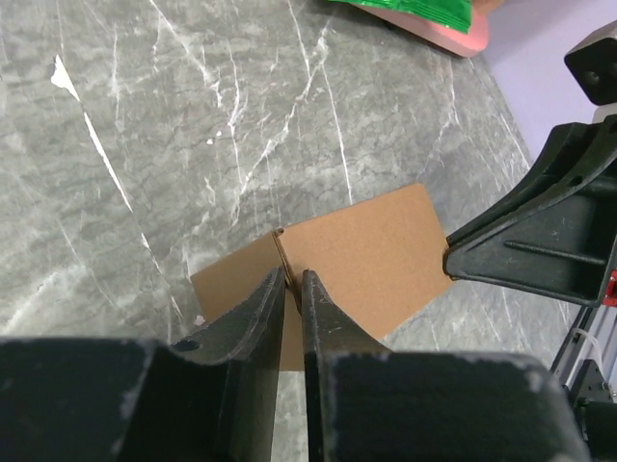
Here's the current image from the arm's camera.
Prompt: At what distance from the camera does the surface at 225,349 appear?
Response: approximately 7 cm

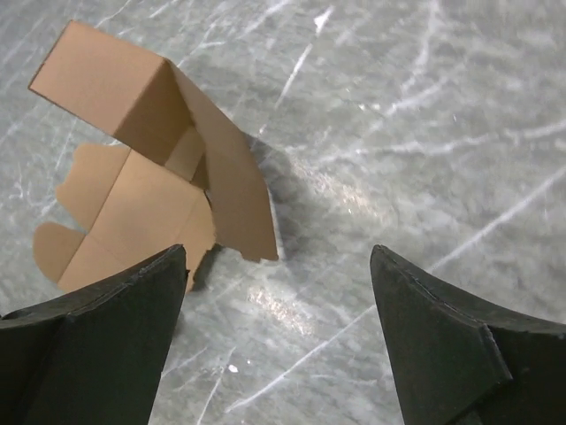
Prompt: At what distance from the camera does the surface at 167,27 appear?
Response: approximately 36 cm

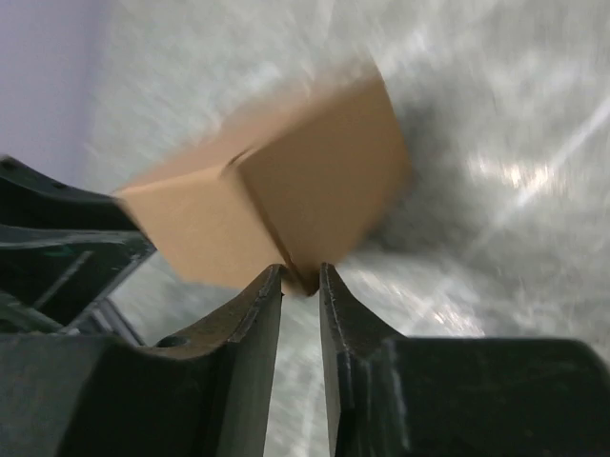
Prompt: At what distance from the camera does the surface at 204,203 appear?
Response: approximately 14 cm

